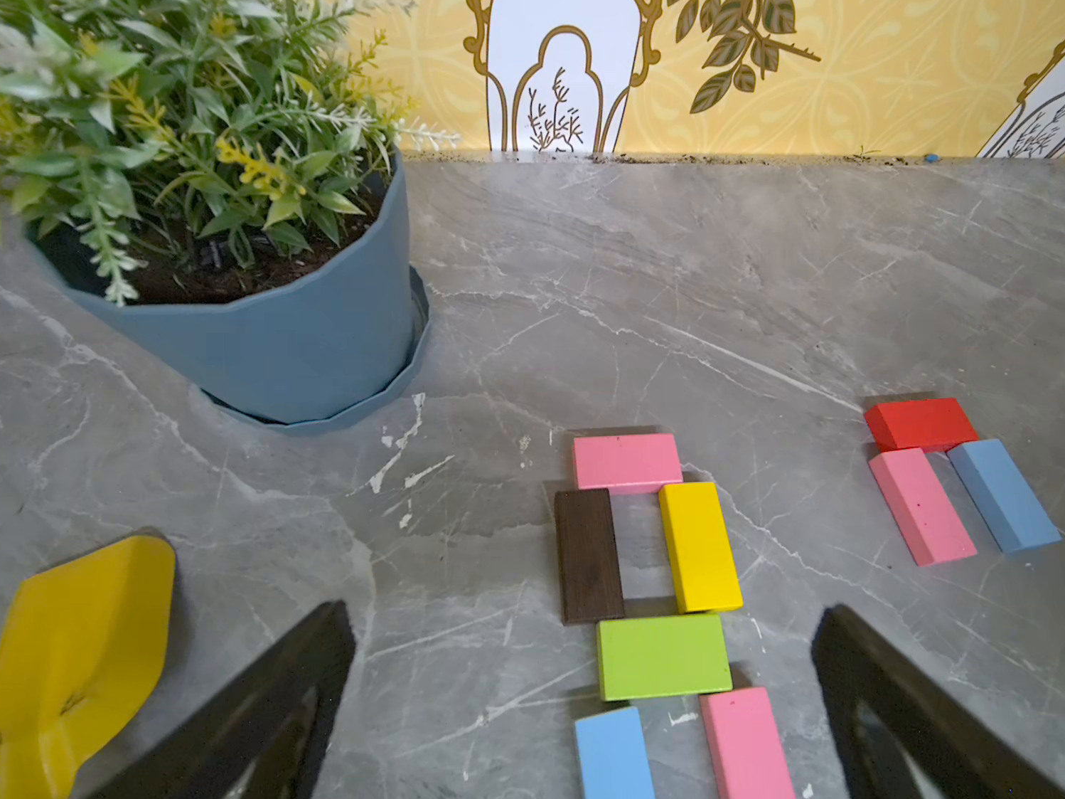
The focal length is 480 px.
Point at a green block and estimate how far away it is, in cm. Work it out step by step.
Position in the image: (662, 656)
Opposite edges: (599, 661), (726, 652)
Size in the image = sqrt((726 - 599)^2 + (661 - 652)^2) = 127 px
Physical size ≈ 6.0 cm
Distance from the camera = focal length * physical size / size in the image = 480 * 6.0 / 127 = 22.7 cm
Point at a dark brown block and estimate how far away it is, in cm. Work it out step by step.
Position in the image: (586, 546)
Opposite edges: (558, 558), (616, 553)
Size in the image = sqrt((616 - 558)^2 + (558 - 553)^2) = 58 px
Physical size ≈ 2.9 cm
Distance from the camera = focal length * physical size / size in the image = 480 * 2.9 / 58 = 24.0 cm
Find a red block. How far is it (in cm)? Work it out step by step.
Position in the image: (928, 425)
Opposite edges: (871, 429), (969, 423)
Size in the image = sqrt((969 - 871)^2 + (429 - 423)^2) = 98 px
Physical size ≈ 6.4 cm
Distance from the camera = focal length * physical size / size in the image = 480 * 6.4 / 98 = 31.3 cm
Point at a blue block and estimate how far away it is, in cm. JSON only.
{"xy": [1008, 505], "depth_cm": 27.9}
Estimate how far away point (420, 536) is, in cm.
25.0
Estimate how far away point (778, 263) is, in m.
0.391
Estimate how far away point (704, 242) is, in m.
0.395
